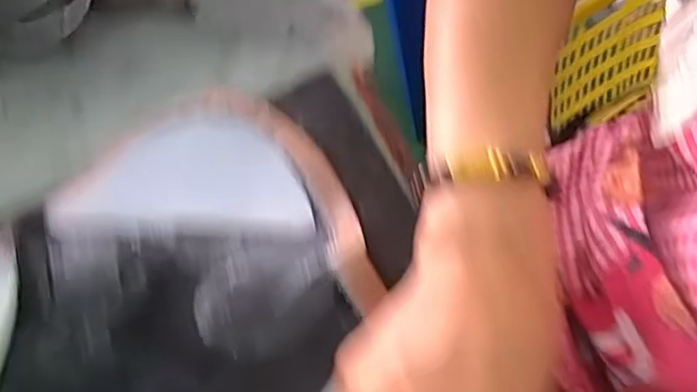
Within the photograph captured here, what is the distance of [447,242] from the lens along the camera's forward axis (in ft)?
0.781

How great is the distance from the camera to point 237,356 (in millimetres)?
302

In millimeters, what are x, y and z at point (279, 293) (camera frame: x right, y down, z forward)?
(-35, 49, 311)

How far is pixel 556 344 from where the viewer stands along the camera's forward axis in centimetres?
22.0

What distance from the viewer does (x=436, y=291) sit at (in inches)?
9.14

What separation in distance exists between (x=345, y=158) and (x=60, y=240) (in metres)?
0.172

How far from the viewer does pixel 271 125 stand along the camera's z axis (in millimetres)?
379

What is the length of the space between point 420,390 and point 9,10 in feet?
1.343

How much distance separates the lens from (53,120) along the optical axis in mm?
402

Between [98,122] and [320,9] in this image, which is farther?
[320,9]

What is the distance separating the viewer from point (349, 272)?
29.7 centimetres

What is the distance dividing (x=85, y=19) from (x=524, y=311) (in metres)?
0.355

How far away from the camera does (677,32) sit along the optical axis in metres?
0.241

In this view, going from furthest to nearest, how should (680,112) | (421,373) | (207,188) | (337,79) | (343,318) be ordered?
(337,79) > (207,188) > (343,318) > (680,112) > (421,373)

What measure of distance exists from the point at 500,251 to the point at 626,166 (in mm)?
202

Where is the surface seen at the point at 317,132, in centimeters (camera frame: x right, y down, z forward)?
(-1.9, -3.9, 37.8)

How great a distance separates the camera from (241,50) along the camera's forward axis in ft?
1.408

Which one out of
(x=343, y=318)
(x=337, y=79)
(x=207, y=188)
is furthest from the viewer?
(x=337, y=79)

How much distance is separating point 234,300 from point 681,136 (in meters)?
0.216

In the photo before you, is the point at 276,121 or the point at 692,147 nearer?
the point at 692,147

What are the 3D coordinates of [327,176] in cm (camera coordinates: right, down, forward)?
(-1.2, -1.2, 35.8)

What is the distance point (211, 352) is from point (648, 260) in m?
0.247

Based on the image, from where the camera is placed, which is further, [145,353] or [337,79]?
[337,79]
